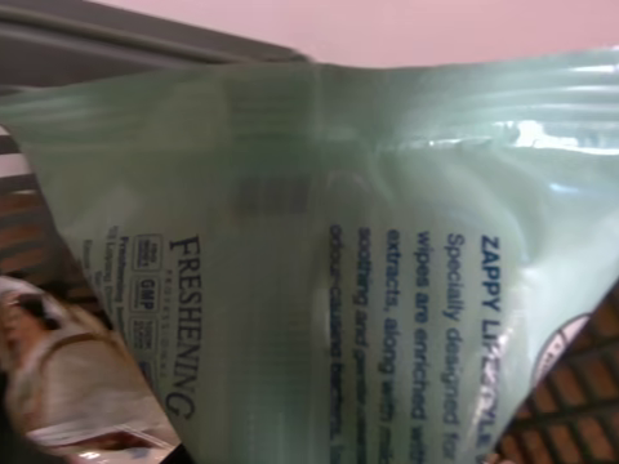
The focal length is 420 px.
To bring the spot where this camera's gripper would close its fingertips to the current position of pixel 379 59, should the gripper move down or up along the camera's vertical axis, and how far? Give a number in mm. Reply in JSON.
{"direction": "up", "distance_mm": 172}

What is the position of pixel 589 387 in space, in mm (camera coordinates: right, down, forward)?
(196, 109, 298)

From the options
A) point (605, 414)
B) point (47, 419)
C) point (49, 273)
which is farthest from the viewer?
point (605, 414)

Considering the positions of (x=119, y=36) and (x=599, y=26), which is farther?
(x=599, y=26)

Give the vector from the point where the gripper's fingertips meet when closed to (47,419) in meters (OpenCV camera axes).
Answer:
(-0.110, 0.049, 0.082)

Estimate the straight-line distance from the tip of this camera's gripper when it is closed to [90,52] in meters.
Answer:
0.13

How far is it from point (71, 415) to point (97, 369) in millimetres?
22

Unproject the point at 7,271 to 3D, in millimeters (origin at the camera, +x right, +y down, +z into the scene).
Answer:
(-150, 20, 200)

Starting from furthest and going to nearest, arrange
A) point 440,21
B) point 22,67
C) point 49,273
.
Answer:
point 440,21
point 49,273
point 22,67

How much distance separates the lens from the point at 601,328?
294mm

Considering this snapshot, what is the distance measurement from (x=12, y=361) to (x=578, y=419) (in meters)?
0.36

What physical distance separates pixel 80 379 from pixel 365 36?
0.29 m

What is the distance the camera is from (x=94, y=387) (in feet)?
0.63

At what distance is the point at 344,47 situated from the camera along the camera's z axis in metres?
0.32

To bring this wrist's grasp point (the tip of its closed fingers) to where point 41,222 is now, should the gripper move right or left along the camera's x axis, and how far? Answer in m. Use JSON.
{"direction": "left", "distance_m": 0.122}

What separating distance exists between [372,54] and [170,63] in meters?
0.21

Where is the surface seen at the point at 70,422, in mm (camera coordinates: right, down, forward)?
(-107, 85, 181)

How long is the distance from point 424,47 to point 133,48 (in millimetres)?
257

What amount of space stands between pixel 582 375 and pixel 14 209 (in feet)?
1.20

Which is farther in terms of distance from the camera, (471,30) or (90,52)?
(471,30)

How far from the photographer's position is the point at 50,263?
0.690 ft

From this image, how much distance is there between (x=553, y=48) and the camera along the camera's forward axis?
1.215 feet

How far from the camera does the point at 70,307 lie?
21.3 cm

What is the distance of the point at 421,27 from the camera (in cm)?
32.3

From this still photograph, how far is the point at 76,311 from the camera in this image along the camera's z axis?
213 millimetres

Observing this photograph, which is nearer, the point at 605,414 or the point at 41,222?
the point at 41,222

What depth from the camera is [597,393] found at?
29.4 centimetres
